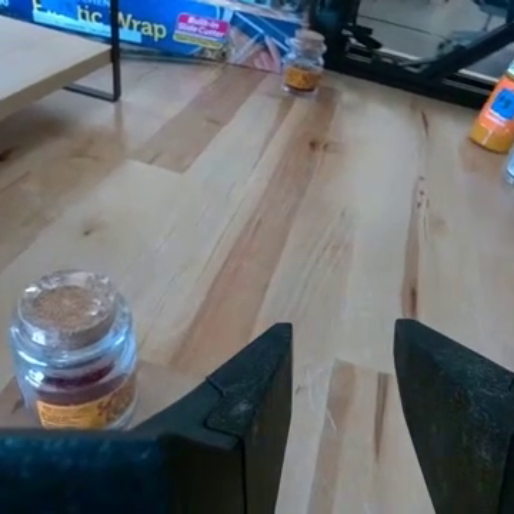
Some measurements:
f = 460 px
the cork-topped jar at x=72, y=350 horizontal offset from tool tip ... 8.2 centimeters left
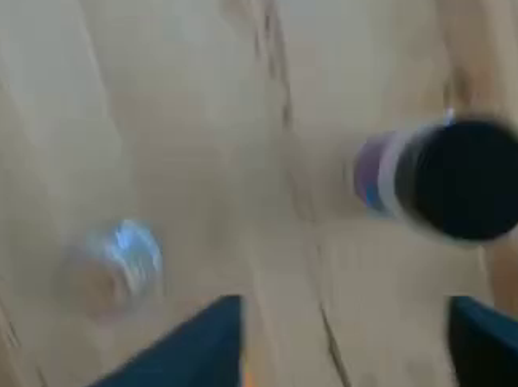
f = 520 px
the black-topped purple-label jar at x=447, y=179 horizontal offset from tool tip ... 3.9 centimeters right
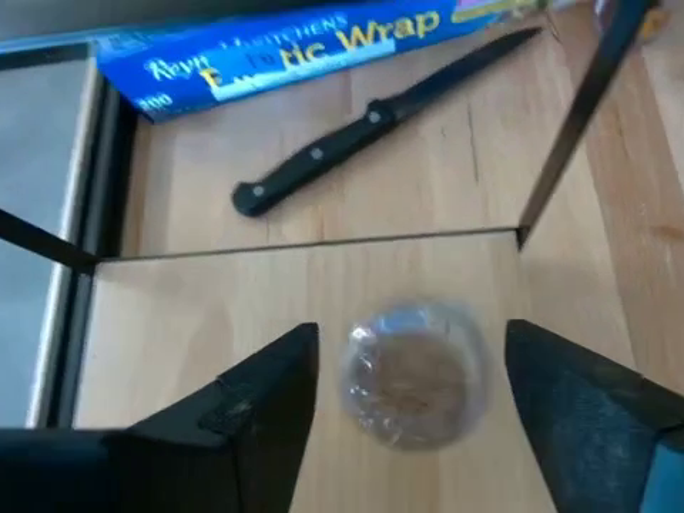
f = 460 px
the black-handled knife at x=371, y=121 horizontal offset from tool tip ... 1.2 centimeters left
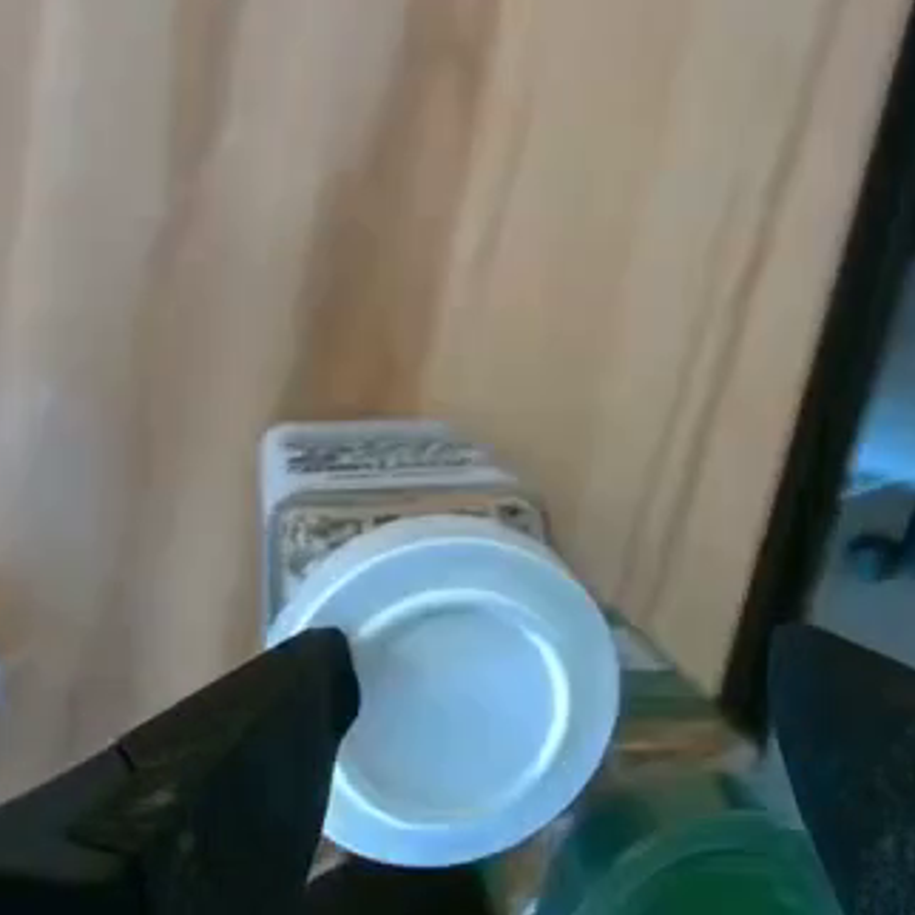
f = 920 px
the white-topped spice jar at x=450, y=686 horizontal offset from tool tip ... 1.1 centimeters left
